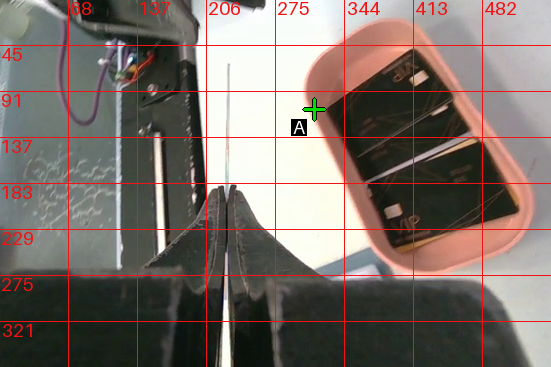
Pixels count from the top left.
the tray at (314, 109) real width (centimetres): 10.7
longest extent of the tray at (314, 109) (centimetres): 19.1
